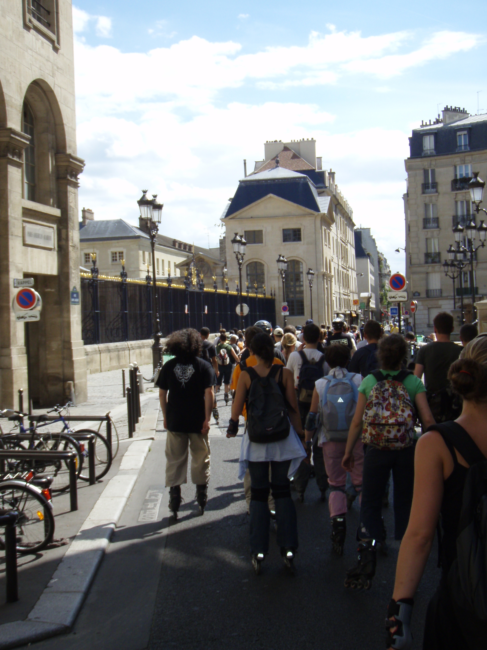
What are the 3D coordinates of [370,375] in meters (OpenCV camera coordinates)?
(0.91, 0.37, 4.45)

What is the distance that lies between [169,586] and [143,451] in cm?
481

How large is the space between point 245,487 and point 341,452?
99 centimetres

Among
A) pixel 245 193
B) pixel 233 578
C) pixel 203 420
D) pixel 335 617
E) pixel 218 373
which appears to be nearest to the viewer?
pixel 335 617

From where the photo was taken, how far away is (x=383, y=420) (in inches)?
161

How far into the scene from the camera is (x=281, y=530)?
4434 millimetres

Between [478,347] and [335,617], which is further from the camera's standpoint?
[335,617]

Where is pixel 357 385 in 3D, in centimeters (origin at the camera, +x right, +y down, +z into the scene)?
(96, 51, 518)

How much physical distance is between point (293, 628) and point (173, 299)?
24.2m

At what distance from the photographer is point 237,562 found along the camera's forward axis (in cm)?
471

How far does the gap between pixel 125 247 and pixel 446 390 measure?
7211 cm

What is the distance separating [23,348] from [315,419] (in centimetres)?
882

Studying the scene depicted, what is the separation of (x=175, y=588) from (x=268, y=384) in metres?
1.57

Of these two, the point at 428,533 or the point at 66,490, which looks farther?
the point at 66,490

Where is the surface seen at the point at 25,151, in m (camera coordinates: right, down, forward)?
(-4.80, -3.82, 13.59)

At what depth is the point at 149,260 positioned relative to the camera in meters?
73.6

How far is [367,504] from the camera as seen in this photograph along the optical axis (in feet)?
13.9

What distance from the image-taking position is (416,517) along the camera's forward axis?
2127mm

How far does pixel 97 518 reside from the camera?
5.82 metres

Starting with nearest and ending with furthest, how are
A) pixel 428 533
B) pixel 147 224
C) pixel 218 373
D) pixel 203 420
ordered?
pixel 428 533 → pixel 203 420 → pixel 218 373 → pixel 147 224

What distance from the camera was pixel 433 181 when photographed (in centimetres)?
5559

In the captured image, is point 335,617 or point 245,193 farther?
point 245,193

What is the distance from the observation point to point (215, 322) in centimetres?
3397
